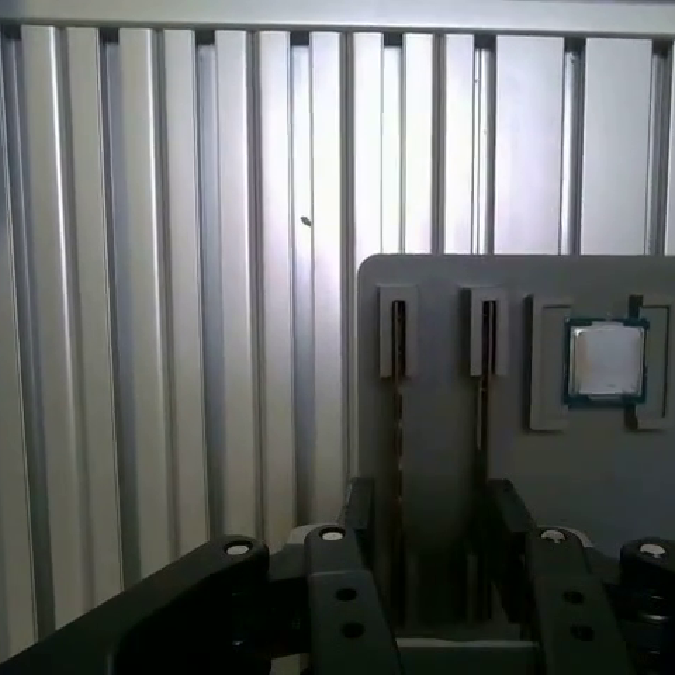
The square silver chip is approximately 3.2 centimeters in width.
The z-distance from the camera to the square silver chip is 23.3 centimeters.
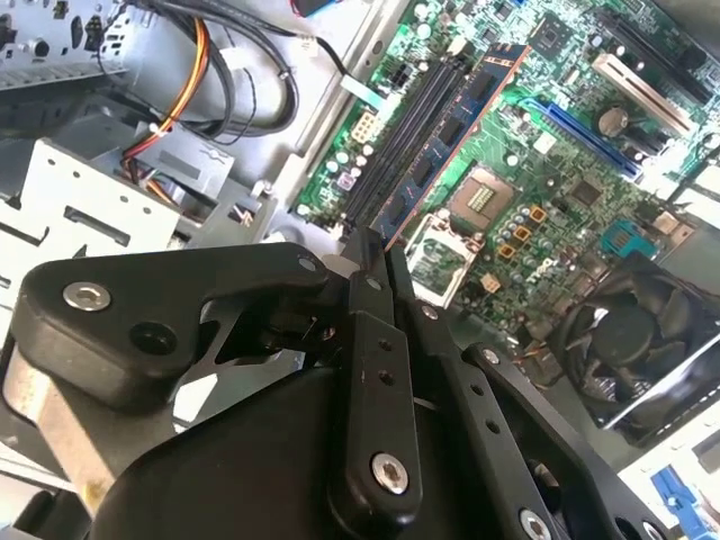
The processor chip at 484,196 is approximately 4.0 centimeters in width.
The z-distance from the camera to the fan is 28.4 centimeters.
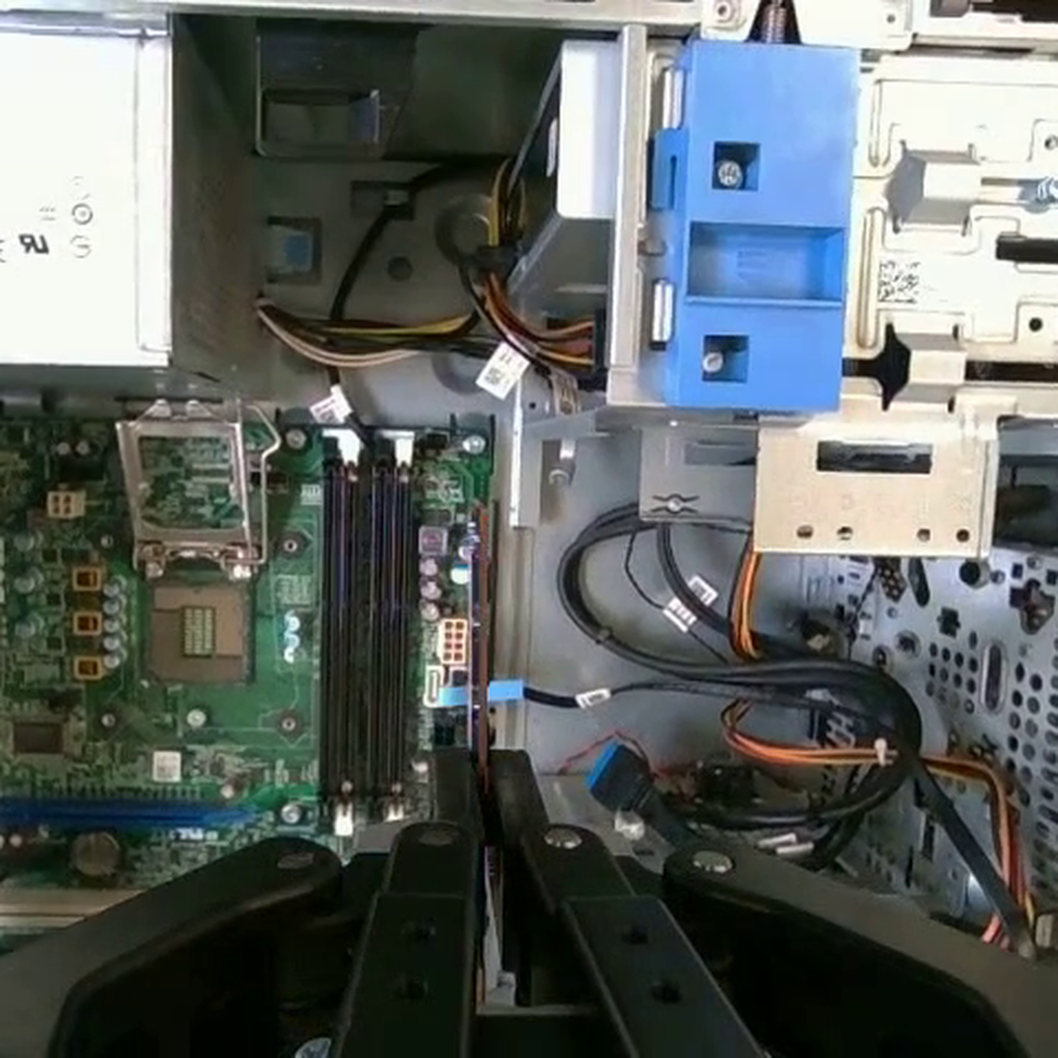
The blue drive bracket is approximately 4.4 centimeters in width.
The z-distance from the camera to the blue drive bracket is 19.8 centimeters.
